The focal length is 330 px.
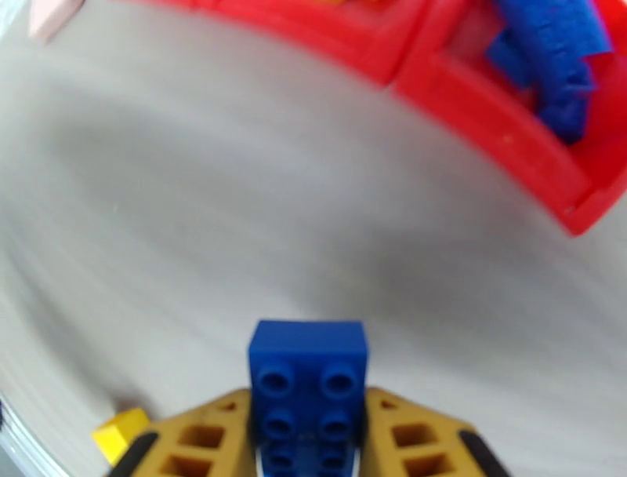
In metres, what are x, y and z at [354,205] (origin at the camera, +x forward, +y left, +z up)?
(0.160, -0.022, 0.017)

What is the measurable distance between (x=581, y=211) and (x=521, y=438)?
14.5cm

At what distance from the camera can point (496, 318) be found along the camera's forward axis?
0.492 feet

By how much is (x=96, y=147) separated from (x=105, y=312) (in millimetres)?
110

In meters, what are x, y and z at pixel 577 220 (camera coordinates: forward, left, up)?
(0.115, -0.129, 0.010)

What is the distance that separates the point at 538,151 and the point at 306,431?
141mm

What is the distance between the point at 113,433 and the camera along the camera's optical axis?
0.138 m

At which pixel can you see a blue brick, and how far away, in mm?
(306,376), 78 mm

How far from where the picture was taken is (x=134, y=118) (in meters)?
0.176

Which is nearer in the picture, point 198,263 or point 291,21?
point 291,21

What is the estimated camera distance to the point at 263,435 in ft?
0.265

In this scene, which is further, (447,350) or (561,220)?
(447,350)

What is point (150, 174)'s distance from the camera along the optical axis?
17.2 centimetres

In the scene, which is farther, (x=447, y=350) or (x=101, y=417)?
(x=101, y=417)

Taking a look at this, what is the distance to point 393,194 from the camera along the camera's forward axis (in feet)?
0.519

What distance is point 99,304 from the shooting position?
0.174 m

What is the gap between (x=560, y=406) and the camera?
0.462 feet

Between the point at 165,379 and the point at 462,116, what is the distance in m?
0.208
